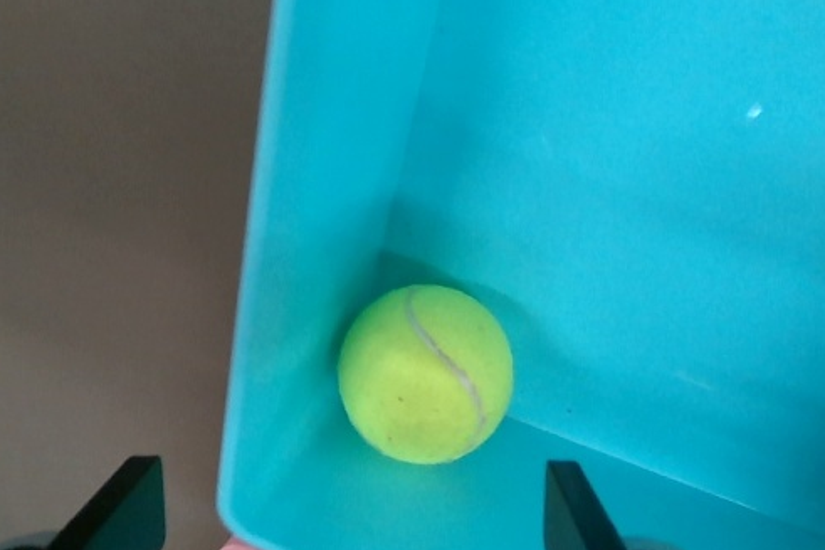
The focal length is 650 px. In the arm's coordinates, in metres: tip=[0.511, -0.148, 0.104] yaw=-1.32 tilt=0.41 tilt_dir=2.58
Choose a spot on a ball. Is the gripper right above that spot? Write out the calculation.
Ball: at (425, 374)
Going straight down, the gripper lands at: (430, 335)
Offset right in the picture ≈ 0.000 m
Offset up in the picture ≈ -0.011 m
Picture right, in the arm's axes = (cos(yaw), sin(yaw)) = (cos(-1.32), sin(-1.32)) = (0.248, -0.969)
Picture up, in the arm's axes = (-sin(yaw), cos(yaw)) = (0.969, 0.248)
Move = offset right × picture right + offset up × picture up = 0.000 × (0.248, -0.969) + (-0.011) × (0.969, 0.248) = (-0.011, -0.003) m
Target = tip + move = (0.511, -0.148) + (-0.011, -0.003) = (0.500, -0.151) m
Length of the move = √((-0.011)² + (-0.003)²) = 0.011 m
Lined up (within 0.02 m)? 0.011 < 0.02, so yes
